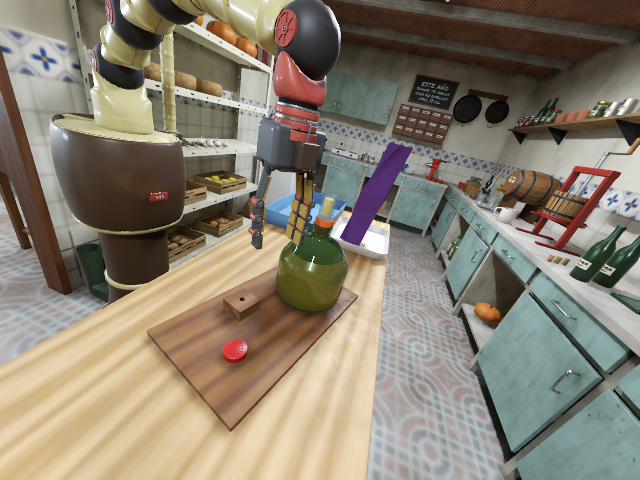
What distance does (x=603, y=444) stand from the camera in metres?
0.792

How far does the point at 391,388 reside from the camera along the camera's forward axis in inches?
55.82

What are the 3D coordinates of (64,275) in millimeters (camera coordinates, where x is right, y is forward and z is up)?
(-1555, 1441, -216)

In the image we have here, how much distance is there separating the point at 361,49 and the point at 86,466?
484.6 centimetres

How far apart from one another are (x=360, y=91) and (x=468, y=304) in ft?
10.990

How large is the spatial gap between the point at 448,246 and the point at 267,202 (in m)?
2.485

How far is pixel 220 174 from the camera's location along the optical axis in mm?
2411

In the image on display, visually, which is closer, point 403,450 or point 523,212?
point 403,450

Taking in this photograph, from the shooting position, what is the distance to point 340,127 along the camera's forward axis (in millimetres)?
4231

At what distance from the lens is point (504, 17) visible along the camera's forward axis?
210.5 centimetres

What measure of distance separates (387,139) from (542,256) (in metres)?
3.263

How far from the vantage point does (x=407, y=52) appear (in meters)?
3.564

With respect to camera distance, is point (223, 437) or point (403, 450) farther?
point (403, 450)

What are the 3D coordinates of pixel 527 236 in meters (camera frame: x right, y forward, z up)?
(1.537, 1.754, 0.026)

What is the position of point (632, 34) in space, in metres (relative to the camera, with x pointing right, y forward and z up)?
(2.549, 1.931, 1.676)

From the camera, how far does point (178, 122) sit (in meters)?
1.847

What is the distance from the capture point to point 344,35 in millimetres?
3515

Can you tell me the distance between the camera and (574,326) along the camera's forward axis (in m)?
1.023

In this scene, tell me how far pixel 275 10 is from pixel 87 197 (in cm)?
85.3

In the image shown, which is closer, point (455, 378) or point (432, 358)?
point (455, 378)

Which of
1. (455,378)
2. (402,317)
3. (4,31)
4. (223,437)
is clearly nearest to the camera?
(223,437)

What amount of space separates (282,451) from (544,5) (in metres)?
3.250

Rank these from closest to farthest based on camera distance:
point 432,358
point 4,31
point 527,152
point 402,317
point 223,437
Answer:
point 223,437 → point 4,31 → point 432,358 → point 402,317 → point 527,152
